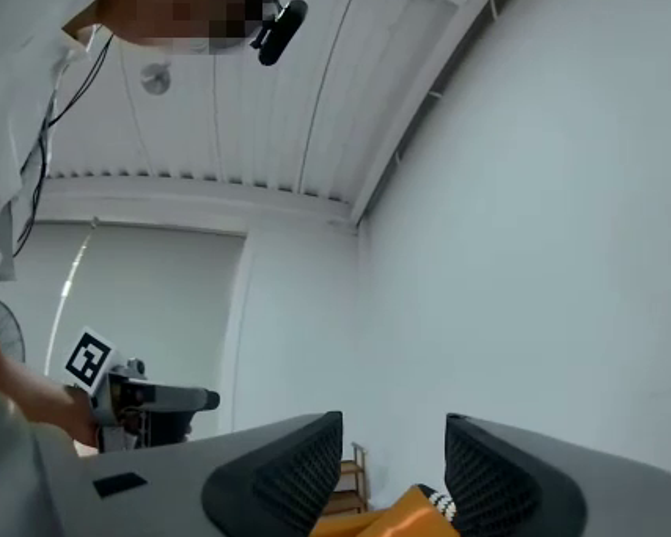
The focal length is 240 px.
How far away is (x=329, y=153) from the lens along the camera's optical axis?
203.8 centimetres

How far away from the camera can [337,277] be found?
2206 millimetres

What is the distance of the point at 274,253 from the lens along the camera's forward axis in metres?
2.24

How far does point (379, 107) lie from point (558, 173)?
1531 mm

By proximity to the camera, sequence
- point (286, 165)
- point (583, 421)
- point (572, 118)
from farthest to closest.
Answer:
point (286, 165) → point (572, 118) → point (583, 421)

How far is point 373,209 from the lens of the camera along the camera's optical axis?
7.745 ft

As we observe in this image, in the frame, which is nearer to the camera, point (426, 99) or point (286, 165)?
point (426, 99)

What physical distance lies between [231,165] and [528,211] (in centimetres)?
237.6

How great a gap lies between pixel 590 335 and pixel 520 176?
56.8 centimetres

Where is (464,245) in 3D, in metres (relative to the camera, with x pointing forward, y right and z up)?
(0.884, 0.526, 0.105)

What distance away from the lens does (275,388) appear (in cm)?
163.4

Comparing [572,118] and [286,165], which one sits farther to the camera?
[286,165]

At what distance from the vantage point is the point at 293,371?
1.72 metres

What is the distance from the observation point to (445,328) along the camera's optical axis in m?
0.89

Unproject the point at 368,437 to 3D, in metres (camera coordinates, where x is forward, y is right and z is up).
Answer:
(1.378, 0.181, -1.153)

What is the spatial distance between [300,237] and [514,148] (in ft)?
6.46

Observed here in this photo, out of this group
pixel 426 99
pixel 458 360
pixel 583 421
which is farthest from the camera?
pixel 426 99

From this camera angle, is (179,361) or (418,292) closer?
(418,292)

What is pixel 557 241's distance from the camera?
46.9cm

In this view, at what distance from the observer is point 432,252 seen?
3.676 feet

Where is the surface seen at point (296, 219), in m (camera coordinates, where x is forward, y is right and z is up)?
(2.489, -0.411, 0.510)

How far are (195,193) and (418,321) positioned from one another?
240.7 centimetres

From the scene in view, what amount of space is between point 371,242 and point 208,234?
5.526 feet
